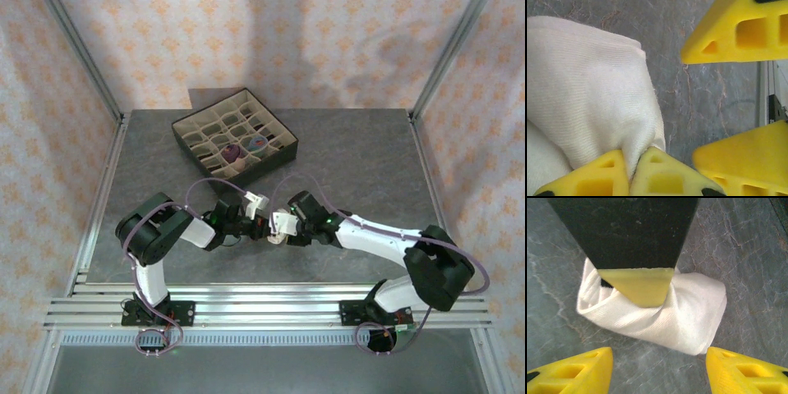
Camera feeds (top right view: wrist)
[request] Please say whether the white sock at x=576, y=88 lies to the right of the robot's hand.
[reply] No
[request] Robot, how far up or down in your own frame do you need to shift to line up with the white sock at x=576, y=88? Reply in plain English.
[reply] Roughly 3 centimetres up.
